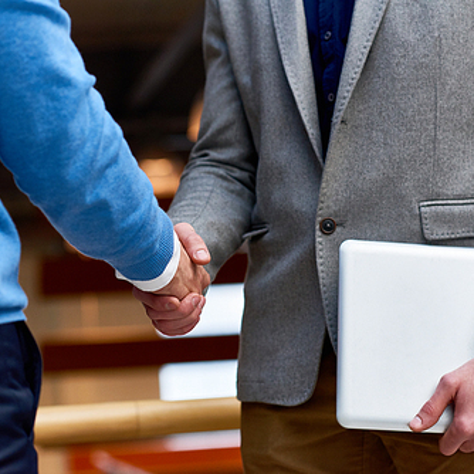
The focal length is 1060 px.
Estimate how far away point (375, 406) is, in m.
1.379
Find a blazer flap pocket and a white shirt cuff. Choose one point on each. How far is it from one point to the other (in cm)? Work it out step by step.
Blazer flap pocket: at (469, 217), depth ~ 146.0 cm
White shirt cuff: at (163, 276), depth ~ 139.1 cm
Gap in the image plane ~ 42.3 cm
Depth gap = 146.0 - 139.1 = 6.9 cm
Distance = sqrt(gap in the image plane**2 + depth gap**2) = sqrt(42.3**2 + 6.9**2) = 42.9 cm
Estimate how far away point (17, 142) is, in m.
1.128
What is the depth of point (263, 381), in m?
1.547
